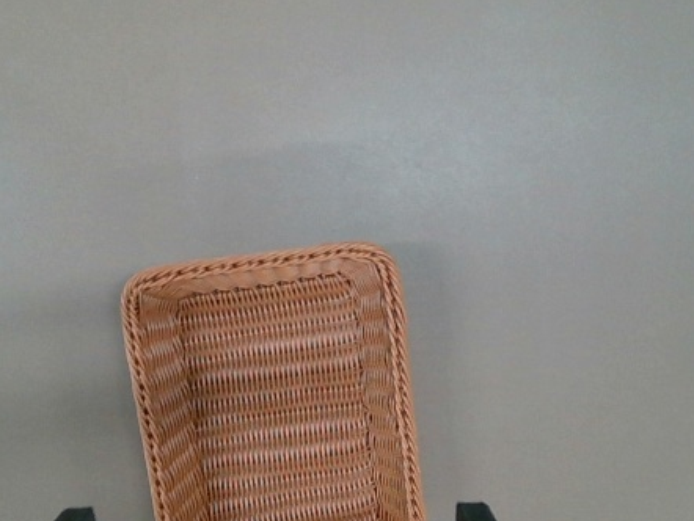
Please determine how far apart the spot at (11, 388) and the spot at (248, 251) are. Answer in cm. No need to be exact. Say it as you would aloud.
twenty-seven centimetres
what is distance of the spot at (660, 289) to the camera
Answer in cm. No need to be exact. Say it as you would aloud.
sixty centimetres
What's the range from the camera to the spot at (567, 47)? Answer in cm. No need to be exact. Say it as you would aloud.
fifty-eight centimetres
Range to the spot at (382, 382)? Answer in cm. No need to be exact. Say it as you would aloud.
fifty-five centimetres
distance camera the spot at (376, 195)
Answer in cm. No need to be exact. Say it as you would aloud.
fifty-eight centimetres
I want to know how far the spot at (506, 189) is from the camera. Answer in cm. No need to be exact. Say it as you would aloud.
fifty-nine centimetres
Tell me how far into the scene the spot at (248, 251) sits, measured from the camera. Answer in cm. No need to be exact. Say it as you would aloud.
fifty-eight centimetres
